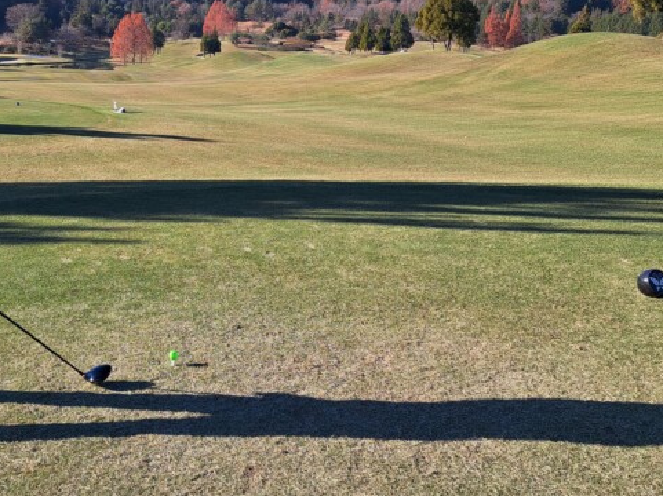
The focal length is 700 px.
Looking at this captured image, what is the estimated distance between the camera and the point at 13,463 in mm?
4072

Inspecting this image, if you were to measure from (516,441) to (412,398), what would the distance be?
80cm

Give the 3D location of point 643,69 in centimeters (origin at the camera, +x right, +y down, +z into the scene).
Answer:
(2050, -1208, 5030)

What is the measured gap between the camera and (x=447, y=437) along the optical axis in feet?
15.7

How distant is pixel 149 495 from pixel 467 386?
2672 millimetres

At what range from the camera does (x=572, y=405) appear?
5340 mm

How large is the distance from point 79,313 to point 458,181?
14203 millimetres

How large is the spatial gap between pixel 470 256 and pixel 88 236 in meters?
5.15

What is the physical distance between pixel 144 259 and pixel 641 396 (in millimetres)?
5440

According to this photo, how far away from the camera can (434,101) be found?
2032 inches

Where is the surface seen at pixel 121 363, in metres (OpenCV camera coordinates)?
(-1.74, 0.96, 5.64)

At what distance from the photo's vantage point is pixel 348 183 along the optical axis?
16.5 m

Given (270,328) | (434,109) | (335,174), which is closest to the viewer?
(270,328)

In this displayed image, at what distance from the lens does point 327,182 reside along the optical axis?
670 inches

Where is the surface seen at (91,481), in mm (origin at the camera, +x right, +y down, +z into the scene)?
(-1405, 1369, 3971)

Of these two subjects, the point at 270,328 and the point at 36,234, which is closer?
the point at 270,328

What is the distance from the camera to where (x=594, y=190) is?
16.4 m

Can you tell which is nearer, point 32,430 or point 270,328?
point 32,430

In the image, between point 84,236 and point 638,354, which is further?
point 84,236

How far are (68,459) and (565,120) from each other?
36733 mm

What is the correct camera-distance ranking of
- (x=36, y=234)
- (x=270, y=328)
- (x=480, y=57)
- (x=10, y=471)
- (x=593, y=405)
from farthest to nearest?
(x=480, y=57)
(x=36, y=234)
(x=270, y=328)
(x=593, y=405)
(x=10, y=471)

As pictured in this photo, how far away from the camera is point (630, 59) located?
5389 cm

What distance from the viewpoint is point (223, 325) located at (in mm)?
6518
